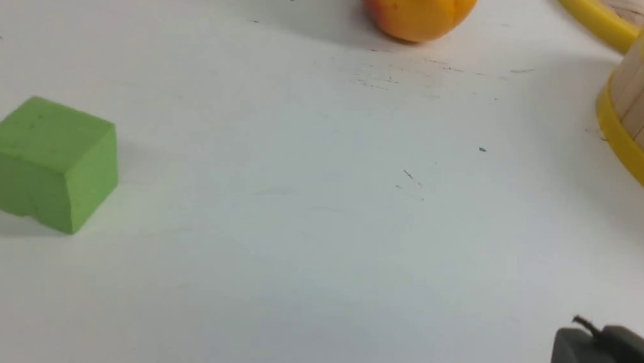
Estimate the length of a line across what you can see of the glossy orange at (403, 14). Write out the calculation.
Actual size ≈ 6.7 cm
Edge pixels: (369, 14), (468, 14)
Apparent size = 468 − 369 = 99 px
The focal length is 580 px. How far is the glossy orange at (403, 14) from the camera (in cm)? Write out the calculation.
Depth = focal length × actual size / apparent size = 580 × 6.7 / 99 = 39.3 cm
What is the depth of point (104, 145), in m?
0.229
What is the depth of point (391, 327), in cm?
24.2
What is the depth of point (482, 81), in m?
0.406
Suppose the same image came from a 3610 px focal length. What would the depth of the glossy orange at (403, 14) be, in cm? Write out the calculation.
Depth = focal length × actual size / apparent size = 3610 × 6.7 / 99 = 244.3 cm
